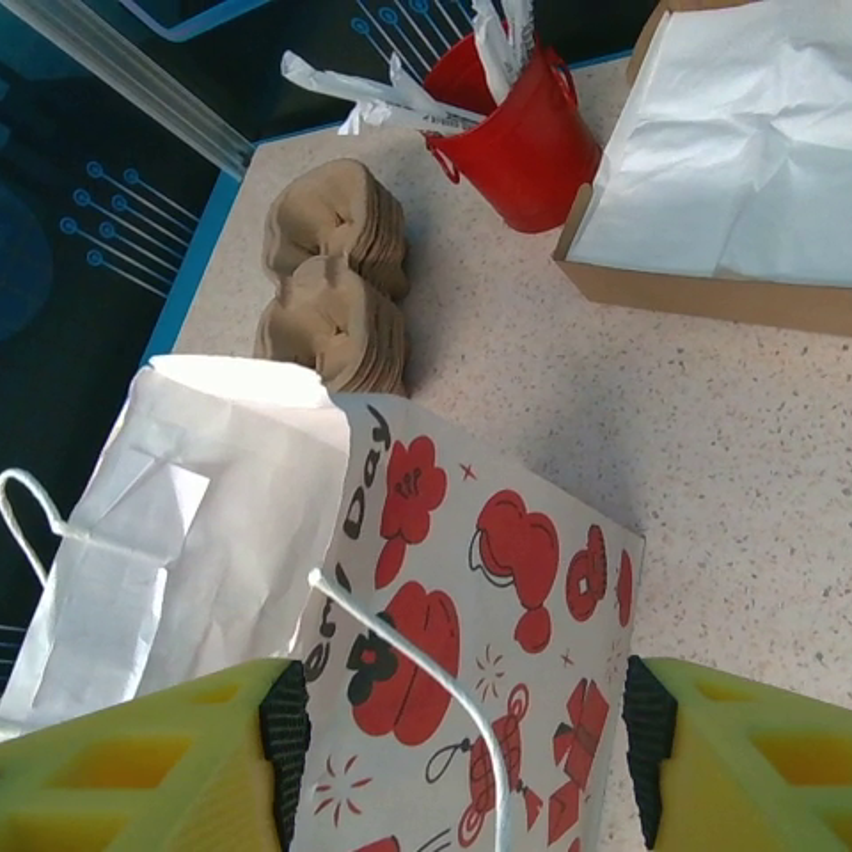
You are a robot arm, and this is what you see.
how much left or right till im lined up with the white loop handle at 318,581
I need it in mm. left 37 mm
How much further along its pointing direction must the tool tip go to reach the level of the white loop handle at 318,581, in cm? around 7.8 cm
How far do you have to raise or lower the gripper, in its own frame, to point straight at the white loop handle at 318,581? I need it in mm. down 43 mm
